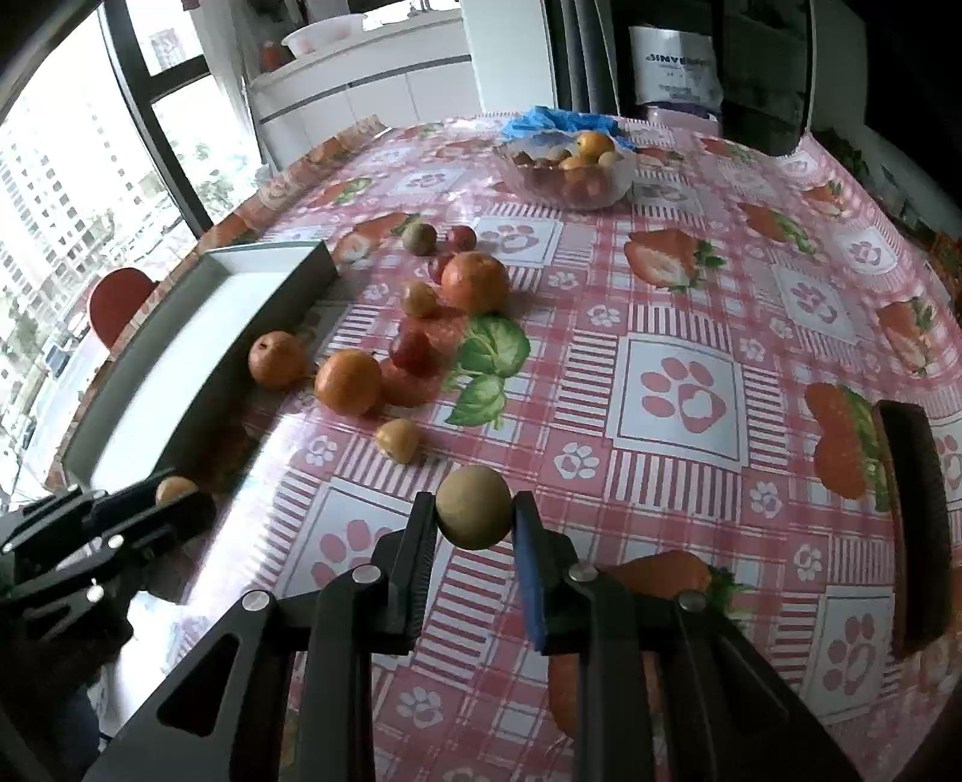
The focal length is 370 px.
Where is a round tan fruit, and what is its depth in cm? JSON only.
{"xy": [474, 507], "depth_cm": 11.0}
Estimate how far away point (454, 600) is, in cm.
13.7
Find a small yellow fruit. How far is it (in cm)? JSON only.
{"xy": [397, 440], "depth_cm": 16.5}
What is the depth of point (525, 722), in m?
0.104
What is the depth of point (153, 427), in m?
0.223
